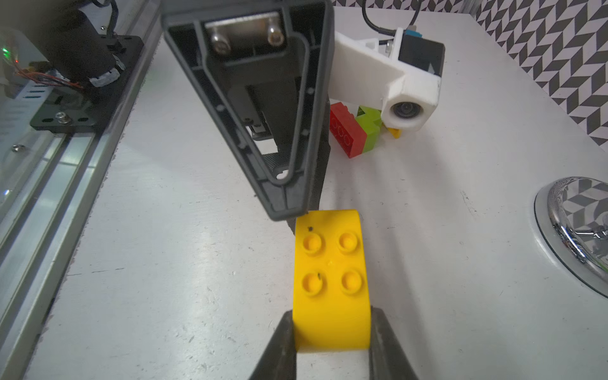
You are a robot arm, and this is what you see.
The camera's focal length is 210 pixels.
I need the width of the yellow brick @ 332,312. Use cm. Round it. roughly 3 centimetres
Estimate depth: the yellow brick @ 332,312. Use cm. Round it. I'd estimate 8 centimetres.
